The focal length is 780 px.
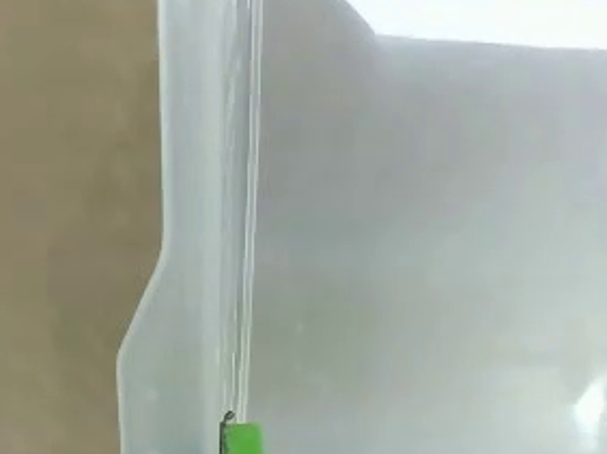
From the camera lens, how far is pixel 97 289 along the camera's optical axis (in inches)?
6.79

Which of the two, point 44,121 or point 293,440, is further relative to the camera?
point 293,440

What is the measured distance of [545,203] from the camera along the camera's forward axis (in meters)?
0.18

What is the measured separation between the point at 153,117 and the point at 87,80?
16mm

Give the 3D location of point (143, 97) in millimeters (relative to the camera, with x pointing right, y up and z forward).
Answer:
(-33, 27, 157)

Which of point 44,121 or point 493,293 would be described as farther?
point 493,293

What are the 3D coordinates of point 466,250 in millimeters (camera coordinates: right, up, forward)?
(38, -5, 179)

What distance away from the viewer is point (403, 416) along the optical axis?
195 mm

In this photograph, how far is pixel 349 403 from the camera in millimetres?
192

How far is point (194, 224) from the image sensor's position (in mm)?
105

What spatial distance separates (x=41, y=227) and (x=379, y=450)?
0.340 feet

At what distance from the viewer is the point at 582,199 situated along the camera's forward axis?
177 mm

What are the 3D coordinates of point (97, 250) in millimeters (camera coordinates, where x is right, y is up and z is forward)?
(-46, -5, 169)

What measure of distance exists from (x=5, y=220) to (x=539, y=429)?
0.15 metres

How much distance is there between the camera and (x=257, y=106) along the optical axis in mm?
159

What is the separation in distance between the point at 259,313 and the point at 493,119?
0.225 feet

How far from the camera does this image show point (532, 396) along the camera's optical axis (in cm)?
19.8

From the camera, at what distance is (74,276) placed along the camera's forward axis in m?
0.17
